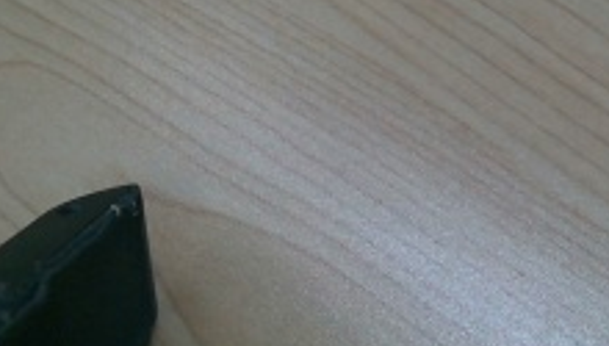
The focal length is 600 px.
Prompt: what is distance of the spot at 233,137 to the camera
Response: 115 millimetres.

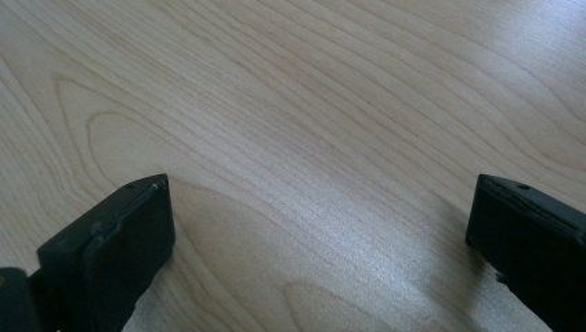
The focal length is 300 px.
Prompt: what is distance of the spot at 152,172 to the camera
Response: 108 millimetres.

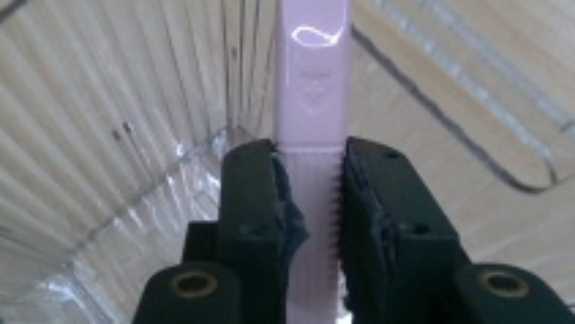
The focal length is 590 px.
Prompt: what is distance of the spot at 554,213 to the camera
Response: 105 millimetres.

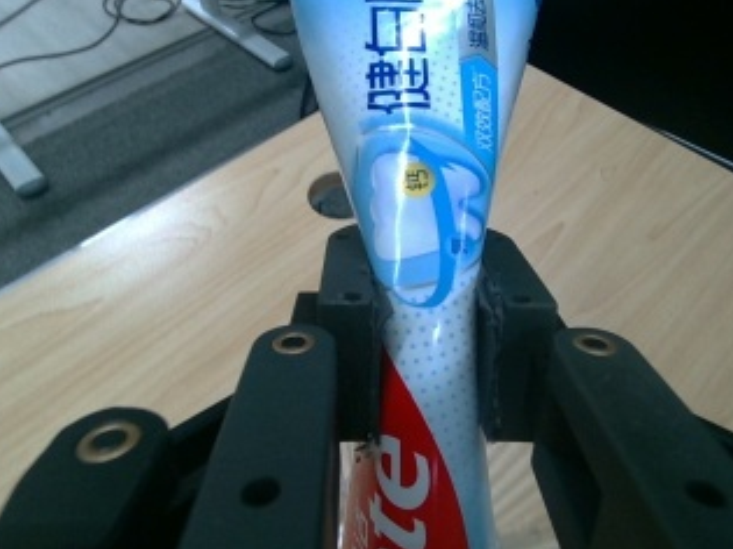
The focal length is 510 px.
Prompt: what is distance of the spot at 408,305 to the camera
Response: 88 millimetres.

